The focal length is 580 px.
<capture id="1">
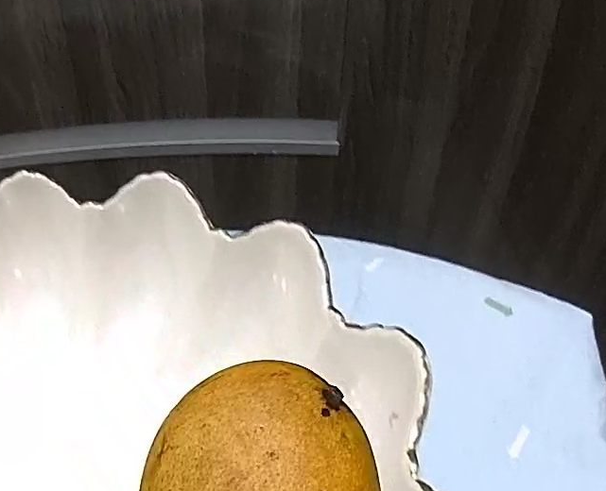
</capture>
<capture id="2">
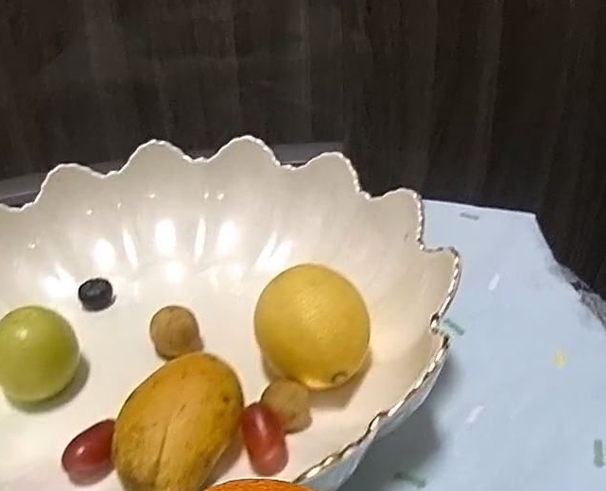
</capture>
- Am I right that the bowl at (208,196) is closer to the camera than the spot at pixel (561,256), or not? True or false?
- true
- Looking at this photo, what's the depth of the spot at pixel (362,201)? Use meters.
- roughly 0.333 m
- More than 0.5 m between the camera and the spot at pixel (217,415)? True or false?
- false
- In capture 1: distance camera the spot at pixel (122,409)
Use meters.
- roughly 0.219 m
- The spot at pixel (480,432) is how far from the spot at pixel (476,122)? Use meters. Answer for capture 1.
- roughly 0.372 m
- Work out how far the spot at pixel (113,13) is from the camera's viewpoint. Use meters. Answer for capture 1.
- roughly 0.444 m
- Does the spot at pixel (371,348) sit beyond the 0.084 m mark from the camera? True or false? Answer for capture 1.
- true
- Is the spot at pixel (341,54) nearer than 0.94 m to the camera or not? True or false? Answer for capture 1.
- true
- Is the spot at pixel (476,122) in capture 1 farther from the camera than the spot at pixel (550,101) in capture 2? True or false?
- false
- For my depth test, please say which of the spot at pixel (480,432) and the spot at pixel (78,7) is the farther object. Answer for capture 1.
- the spot at pixel (78,7)
